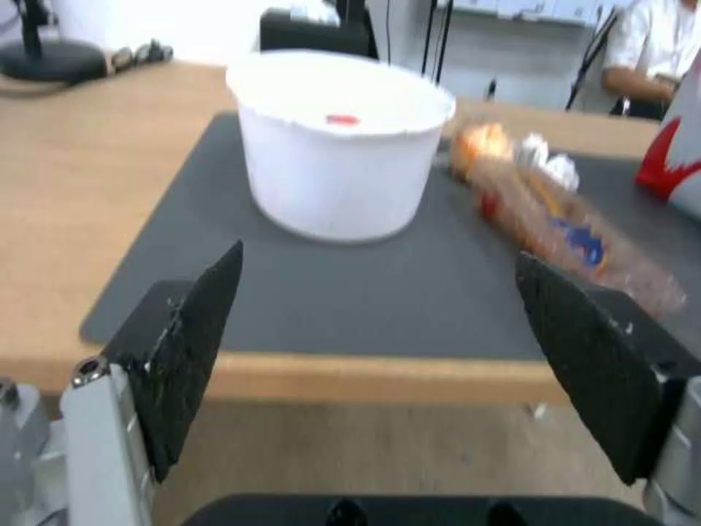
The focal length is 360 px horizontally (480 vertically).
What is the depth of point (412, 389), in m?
0.264
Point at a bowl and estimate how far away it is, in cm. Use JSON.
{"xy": [340, 143], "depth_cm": 29.4}
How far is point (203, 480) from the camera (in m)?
1.040
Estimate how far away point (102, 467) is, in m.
0.060
